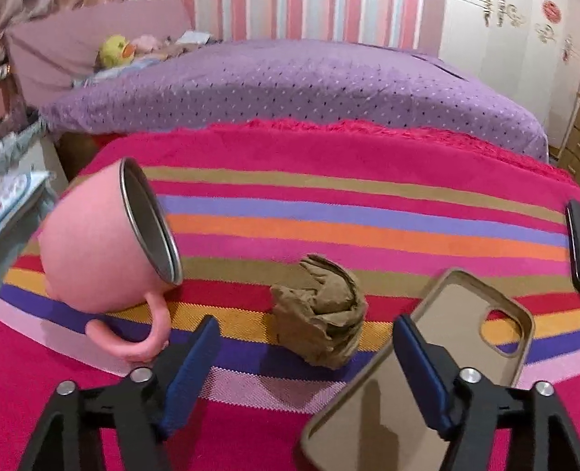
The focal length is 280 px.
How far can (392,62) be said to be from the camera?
40.29 inches

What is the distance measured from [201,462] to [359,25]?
9.500 ft

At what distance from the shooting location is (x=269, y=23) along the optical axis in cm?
212.5

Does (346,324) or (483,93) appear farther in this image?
(483,93)

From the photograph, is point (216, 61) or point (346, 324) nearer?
point (346, 324)

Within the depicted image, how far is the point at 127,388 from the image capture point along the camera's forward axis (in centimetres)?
6.1

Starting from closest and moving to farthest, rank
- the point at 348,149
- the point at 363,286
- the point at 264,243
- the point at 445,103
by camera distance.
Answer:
1. the point at 363,286
2. the point at 264,243
3. the point at 348,149
4. the point at 445,103

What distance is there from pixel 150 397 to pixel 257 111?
855mm

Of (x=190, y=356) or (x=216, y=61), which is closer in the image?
(x=190, y=356)

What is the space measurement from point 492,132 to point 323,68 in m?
0.590

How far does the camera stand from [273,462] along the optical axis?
3.65 inches

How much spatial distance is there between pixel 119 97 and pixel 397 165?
102.8cm

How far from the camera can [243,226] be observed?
193mm

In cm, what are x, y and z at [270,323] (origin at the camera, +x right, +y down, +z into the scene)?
(-1.1, 4.6, 14.5)

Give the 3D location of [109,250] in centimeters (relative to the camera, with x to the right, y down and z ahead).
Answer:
(-8.1, 0.6, 10.9)

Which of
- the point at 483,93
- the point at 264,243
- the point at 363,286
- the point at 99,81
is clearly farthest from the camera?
the point at 99,81

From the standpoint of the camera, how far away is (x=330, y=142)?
26.0 cm

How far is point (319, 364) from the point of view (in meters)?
0.118

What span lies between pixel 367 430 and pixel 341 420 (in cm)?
1.3

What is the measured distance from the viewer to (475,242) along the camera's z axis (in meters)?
0.183

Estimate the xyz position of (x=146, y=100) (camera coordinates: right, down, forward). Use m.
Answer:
(-0.494, -0.463, 0.801)

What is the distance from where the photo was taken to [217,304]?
15.2cm

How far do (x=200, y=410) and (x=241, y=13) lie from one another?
297.6 centimetres
